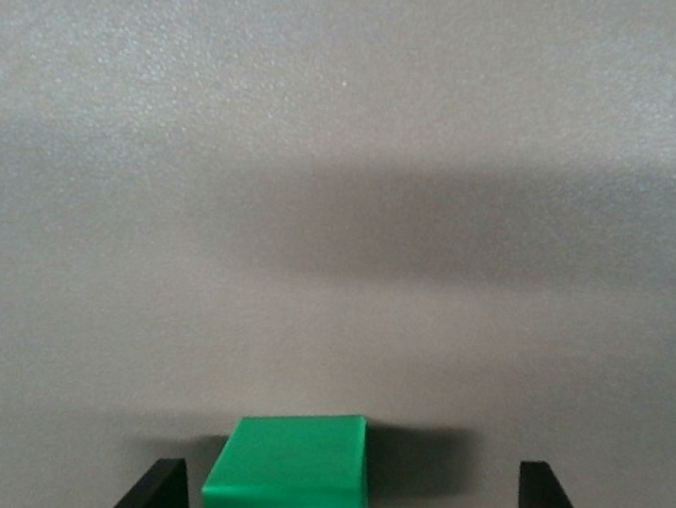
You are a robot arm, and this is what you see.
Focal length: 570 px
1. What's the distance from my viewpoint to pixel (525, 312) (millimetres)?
I'd say 146 mm.
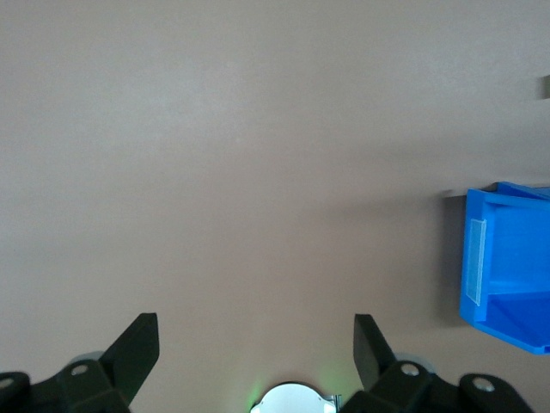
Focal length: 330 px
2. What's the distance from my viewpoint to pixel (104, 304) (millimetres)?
I'd say 681 mm.
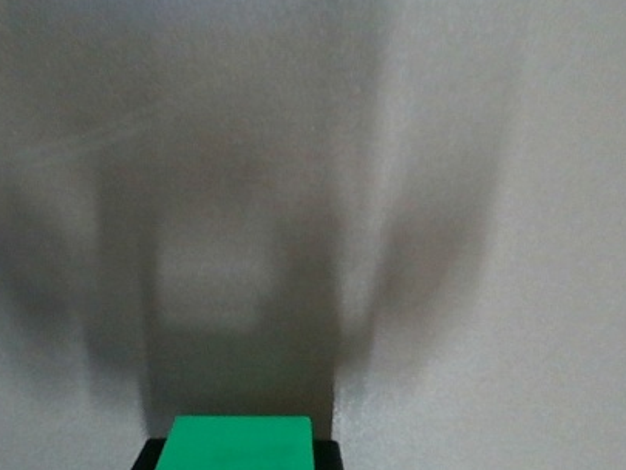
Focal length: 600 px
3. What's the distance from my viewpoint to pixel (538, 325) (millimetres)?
I'd say 162 mm.
